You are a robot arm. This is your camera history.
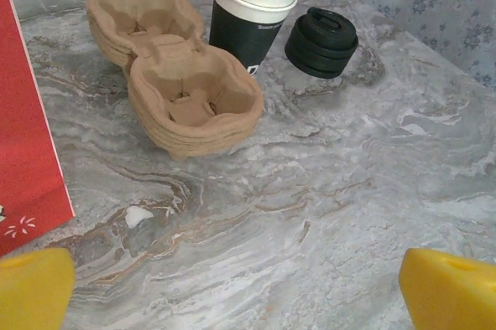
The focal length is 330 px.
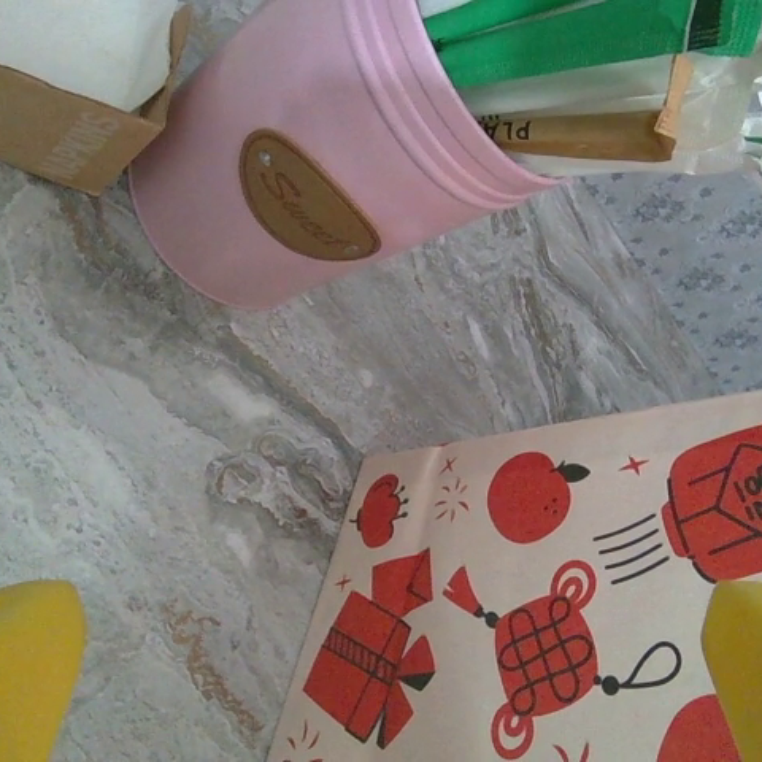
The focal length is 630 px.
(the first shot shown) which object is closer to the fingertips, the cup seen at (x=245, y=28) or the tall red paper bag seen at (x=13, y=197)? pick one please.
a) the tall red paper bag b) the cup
a) the tall red paper bag
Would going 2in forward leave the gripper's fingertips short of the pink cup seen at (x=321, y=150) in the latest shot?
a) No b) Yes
b) Yes
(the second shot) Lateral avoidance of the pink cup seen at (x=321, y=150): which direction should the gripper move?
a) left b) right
b) right
